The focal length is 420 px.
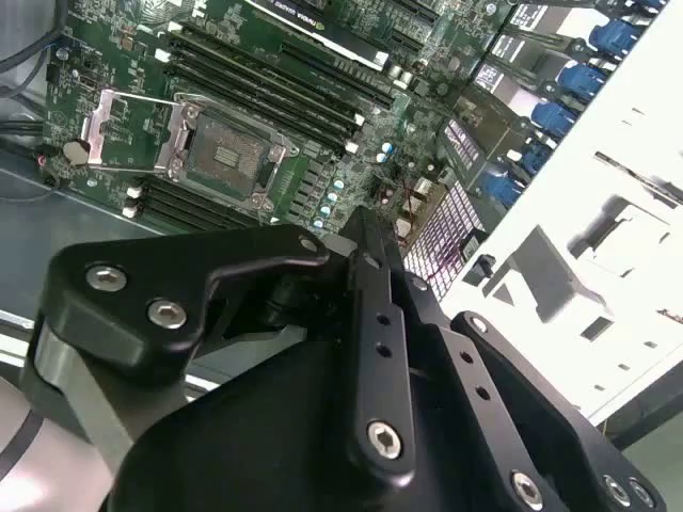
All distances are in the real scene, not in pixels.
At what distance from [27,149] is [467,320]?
16.18 inches

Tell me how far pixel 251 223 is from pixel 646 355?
1.506ft

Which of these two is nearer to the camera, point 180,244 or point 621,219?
point 180,244

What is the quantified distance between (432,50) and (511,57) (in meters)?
0.06

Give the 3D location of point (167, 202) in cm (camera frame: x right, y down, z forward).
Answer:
(-15.1, -4.5, 36.8)

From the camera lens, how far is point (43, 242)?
1.025ft

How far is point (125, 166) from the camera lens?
354mm

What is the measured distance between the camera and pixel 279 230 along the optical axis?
0.363 feet

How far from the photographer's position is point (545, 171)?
0.615 ft

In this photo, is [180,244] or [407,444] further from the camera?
[180,244]

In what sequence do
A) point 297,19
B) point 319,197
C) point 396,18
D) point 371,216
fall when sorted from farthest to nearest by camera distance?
point 319,197 > point 396,18 > point 297,19 > point 371,216

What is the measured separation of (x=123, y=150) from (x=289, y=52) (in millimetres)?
162

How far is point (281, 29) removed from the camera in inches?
11.64

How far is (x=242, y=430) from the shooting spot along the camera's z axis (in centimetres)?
6.2

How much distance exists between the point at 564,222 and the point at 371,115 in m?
0.20

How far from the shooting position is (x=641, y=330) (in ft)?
1.49

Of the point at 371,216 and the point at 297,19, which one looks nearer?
the point at 371,216

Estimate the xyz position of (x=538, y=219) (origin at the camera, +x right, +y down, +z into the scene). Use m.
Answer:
(0.094, -0.017, 0.200)

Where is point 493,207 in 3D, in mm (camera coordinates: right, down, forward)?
(84, -25, 229)

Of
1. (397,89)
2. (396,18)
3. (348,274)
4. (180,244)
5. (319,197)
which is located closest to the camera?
(180,244)

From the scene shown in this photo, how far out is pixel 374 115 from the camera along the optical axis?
32.6 cm

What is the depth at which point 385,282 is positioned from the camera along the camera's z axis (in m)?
0.11

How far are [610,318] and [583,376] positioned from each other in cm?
13.8
